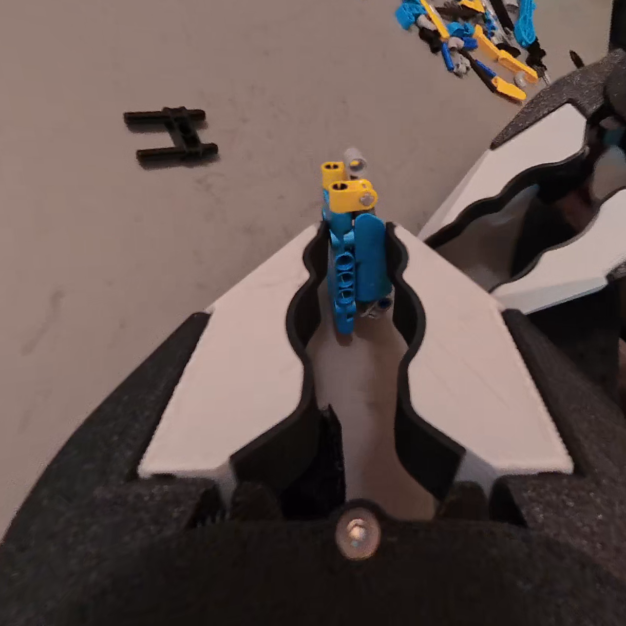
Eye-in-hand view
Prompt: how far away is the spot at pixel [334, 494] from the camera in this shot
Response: 16.5 cm

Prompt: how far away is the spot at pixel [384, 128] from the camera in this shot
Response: 23.6 cm

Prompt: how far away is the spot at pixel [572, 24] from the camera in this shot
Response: 48.9 cm

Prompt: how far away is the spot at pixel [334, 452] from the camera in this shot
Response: 16.9 cm

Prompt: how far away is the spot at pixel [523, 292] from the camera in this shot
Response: 16.7 cm

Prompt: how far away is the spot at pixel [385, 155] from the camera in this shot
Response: 22.9 cm

